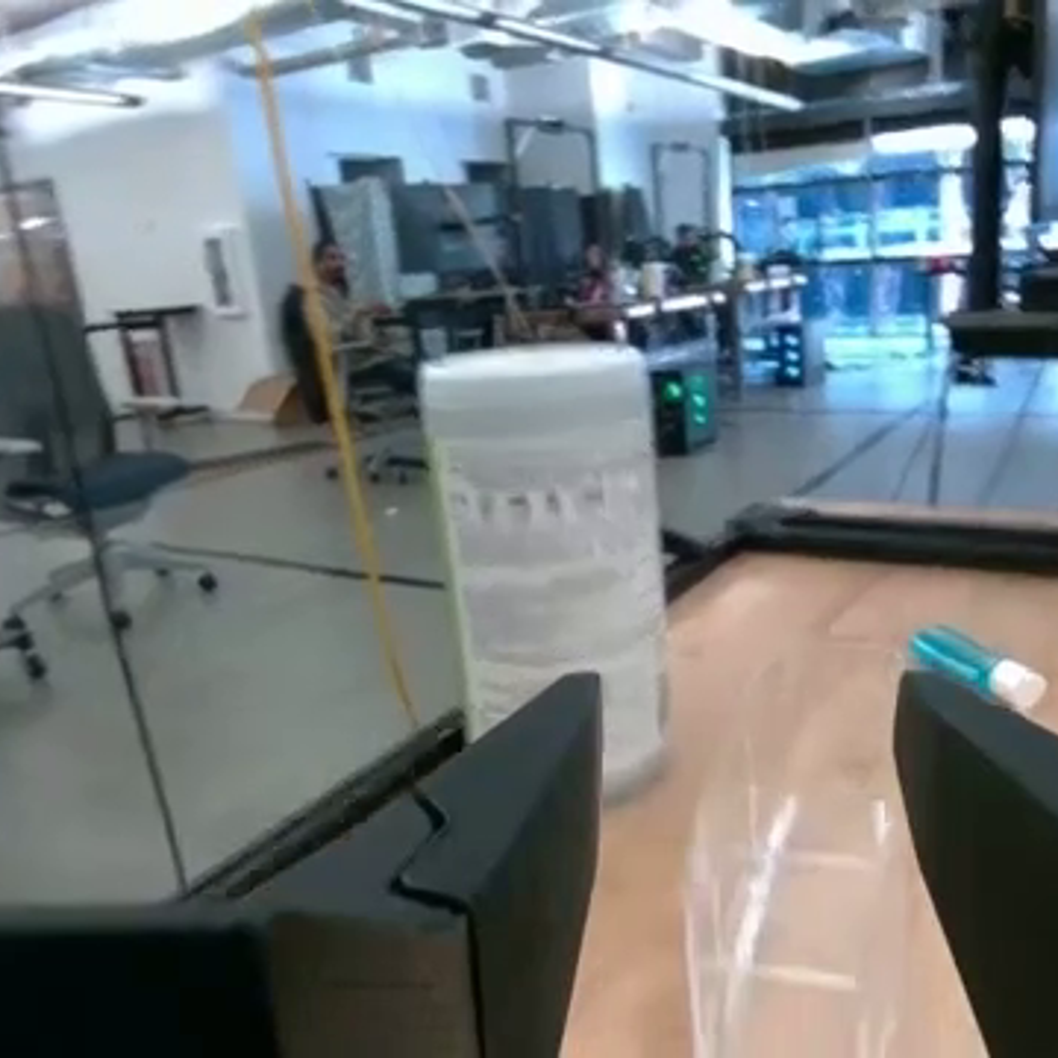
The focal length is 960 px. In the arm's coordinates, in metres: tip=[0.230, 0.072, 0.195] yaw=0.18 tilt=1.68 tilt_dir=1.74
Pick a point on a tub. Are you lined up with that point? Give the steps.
Tub: pixel (553, 559)
Going straight down, the gripper lands: below the image
Gap right in the image ≈ -0.060 m
Gap up in the image ≈ 0.308 m
Image right, in the arm's axes = (cos(yaw), sin(yaw)) = (cos(0.18), sin(0.18)) = (0.984, 0.179)
Image up, in the arm's axes = (-sin(yaw), cos(yaw)) = (-0.179, 0.984)
Move = gap right × image right + gap up × image up = -0.060 × (0.984, 0.179) + 0.308 × (-0.179, 0.984) = (-0.114, 0.292) m
Target = tip + move = (0.230, 0.072) + (-0.114, 0.292) = (0.116, 0.364) m
Length of the move = √((-0.114)² + 0.292²) = 0.313 m
Lined up (within 0.02 m)? 0.313 ≥ 0.02, so no
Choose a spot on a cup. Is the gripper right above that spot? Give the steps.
Cup: pixel (774, 880)
Going straight down, the gripper lands: below the image
Gap right in the image ≈ 0.027 m
Gap up in the image ≈ 0.250 m
Image right, in the arm's axes = (cos(yaw), sin(yaw)) = (cos(0.18), sin(0.18)) = (0.984, 0.179)
Image up, in the arm's axes = (-sin(yaw), cos(yaw)) = (-0.179, 0.984)
Move = gap right × image right + gap up × image up = 0.027 × (0.984, 0.179) + 0.250 × (-0.179, 0.984) = (-0.018, 0.251) m
Target = tip + move = (0.230, 0.072) + (-0.018, 0.251) = (0.212, 0.323) m
Length of the move = √((-0.018)² + 0.251²) = 0.252 m
Lined up (within 0.02 m)? 0.252 ≥ 0.02, so no
